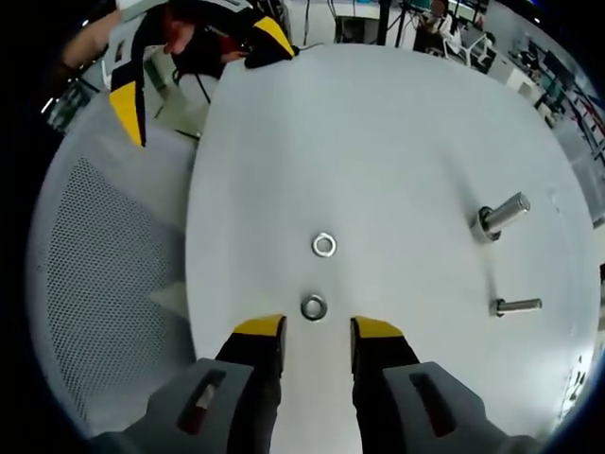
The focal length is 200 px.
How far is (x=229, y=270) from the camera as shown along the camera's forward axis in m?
0.15

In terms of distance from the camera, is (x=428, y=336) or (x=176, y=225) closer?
(x=428, y=336)

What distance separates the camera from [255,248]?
154 millimetres

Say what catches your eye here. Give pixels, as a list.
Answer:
- large bolt (501, 216)

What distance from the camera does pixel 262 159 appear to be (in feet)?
0.60

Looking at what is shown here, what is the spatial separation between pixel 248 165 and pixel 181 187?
83 millimetres

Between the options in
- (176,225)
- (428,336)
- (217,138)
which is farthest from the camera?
(217,138)

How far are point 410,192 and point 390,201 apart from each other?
0.078ft

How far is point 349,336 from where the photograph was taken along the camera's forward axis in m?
0.13

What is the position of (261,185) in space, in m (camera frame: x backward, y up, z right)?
(-0.174, 0.041, -0.043)

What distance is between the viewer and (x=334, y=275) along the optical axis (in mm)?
143

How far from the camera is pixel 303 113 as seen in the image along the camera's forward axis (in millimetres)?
204

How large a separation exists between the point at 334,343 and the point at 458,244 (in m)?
0.13

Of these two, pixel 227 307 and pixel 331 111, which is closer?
pixel 227 307

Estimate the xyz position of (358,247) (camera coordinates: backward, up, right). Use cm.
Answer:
(-14.9, -1.2, 3.7)

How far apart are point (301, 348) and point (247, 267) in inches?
2.91

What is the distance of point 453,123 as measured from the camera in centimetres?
19.5

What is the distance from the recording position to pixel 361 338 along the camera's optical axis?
79 millimetres
